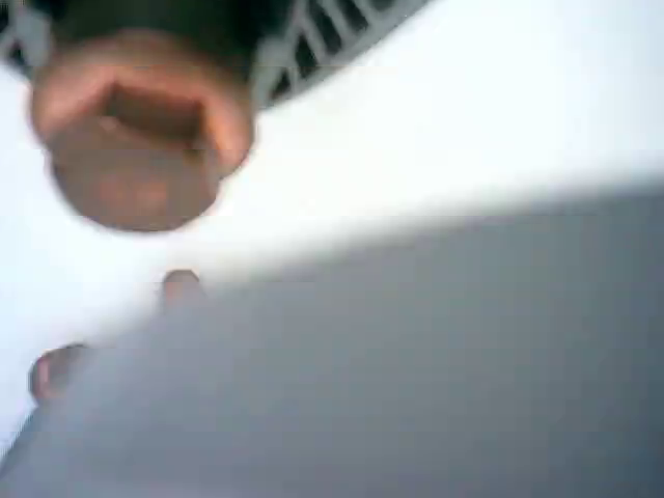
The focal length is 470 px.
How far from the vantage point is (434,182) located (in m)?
0.309

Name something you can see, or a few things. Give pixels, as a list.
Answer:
- bolt (140, 135)
